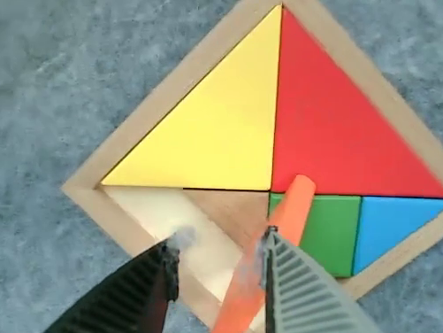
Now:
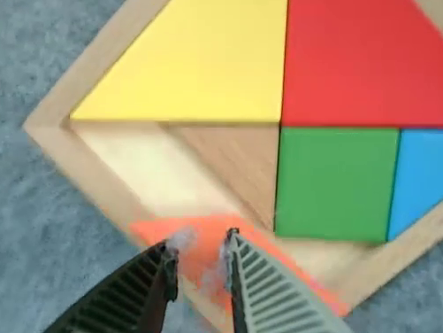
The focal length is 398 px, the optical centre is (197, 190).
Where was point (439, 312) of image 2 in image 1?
[389, 324]
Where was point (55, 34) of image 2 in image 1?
[86, 112]
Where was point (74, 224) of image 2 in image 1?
[102, 258]
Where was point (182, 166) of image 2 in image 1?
[190, 216]
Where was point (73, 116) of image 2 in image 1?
[103, 178]
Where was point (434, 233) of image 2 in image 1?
[384, 270]
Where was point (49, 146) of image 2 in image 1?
[83, 201]
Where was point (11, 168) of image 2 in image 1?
[49, 215]
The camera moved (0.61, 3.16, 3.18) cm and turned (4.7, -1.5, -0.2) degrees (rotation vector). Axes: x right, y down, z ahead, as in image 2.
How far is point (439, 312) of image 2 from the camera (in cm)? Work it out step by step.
Match in image 1: (389, 324)
Lens distortion: small
Without the rotation = (389, 324) rotated by (-4.7, 1.5, 0.2) degrees = (408, 364)
Parallax in y = 364 - 312 = 52 px
Pixels from centre = 364 - 190 = 174 px
Depth = (focal length · move down - pixels from centre · move ahead) / parallax = (398 · 3.16 - 174 · 3.18) / 52 = (1257.68 - 553.32) / 52 = 704.36 / 52 = 13.5 cm
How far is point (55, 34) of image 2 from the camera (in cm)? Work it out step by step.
Match in image 1: (86, 112)
Lens distortion: small
Without the rotation = (86, 112) rotated by (-4.7, 1.5, 0.2) degrees = (99, 145)
Parallax in y = 145 - 34 = 111 px
Pixels from centre = 145 - 190 = -45 px
Depth = (focal length · move down - pixels from centre · move ahead) / parallax = (398 · 3.16 - (-45) · 3.18) / 111 = (1257.68 - (-143.1)) / 111 = 1400.78 / 111 = 12.6 cm
